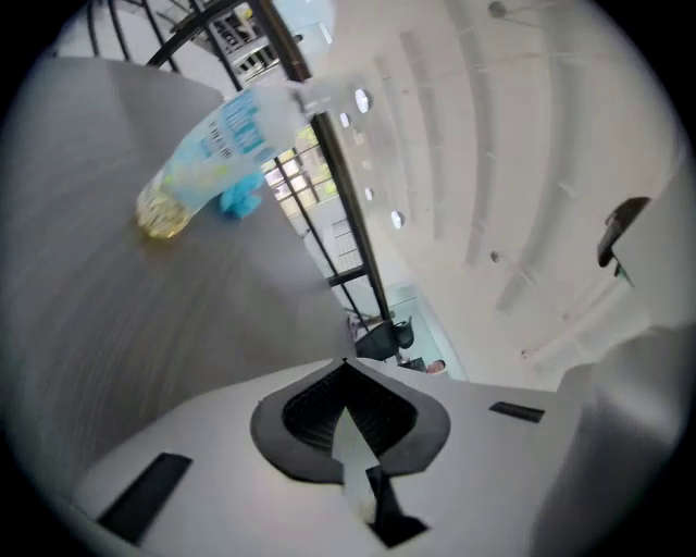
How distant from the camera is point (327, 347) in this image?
0.49 meters

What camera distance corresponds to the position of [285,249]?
0.44m

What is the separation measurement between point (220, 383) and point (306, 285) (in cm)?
37.9

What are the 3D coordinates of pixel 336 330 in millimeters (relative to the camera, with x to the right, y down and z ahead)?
(-39, 209, 644)

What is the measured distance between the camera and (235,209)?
0.799ft

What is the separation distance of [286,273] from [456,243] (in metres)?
4.52

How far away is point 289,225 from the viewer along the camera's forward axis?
1.753ft

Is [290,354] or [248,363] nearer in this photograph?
[248,363]

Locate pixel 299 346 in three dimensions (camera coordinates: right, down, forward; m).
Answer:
(-0.102, 0.149, 0.339)

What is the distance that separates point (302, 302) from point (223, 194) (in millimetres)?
314

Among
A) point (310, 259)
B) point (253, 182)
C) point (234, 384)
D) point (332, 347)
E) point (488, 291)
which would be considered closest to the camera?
point (234, 384)

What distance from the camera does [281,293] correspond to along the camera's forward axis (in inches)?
13.68

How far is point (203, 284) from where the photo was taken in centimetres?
16.6

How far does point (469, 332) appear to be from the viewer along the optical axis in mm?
3195

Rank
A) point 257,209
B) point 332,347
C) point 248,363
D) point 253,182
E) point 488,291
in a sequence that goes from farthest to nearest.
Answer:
1. point 488,291
2. point 332,347
3. point 257,209
4. point 253,182
5. point 248,363

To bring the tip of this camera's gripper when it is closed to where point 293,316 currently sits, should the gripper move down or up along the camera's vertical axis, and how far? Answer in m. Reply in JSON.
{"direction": "down", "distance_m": 0.033}

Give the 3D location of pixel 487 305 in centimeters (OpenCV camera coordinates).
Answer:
(323.7, 61.1, 305.9)

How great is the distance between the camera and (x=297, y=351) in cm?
32.2

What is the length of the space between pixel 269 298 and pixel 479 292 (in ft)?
14.63

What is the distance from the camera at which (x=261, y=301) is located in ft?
0.89

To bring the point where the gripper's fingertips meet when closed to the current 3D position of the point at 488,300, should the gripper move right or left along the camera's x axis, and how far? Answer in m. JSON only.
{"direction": "right", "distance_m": 3.259}

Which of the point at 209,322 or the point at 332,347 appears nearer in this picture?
the point at 209,322

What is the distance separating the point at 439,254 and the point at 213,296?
5118 millimetres

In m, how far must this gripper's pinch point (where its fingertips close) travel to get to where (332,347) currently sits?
0.46

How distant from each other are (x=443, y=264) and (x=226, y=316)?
4.94 meters

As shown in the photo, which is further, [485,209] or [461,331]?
[461,331]

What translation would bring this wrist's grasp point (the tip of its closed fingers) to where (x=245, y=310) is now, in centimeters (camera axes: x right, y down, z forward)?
(-16.1, -0.5, 11.5)
